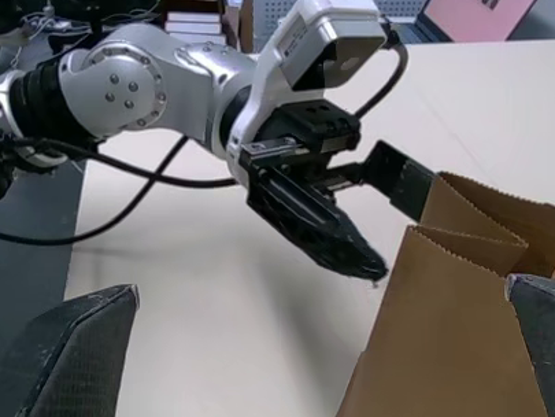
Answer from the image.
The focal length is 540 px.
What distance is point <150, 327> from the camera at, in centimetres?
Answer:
~36.5 cm.
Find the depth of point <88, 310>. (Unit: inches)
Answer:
~3.2 in.
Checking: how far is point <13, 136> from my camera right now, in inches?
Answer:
~13.9 in.
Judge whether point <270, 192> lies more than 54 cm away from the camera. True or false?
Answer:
False.
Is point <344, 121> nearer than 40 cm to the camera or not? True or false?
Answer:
True.
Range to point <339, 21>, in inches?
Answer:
~9.9 in.
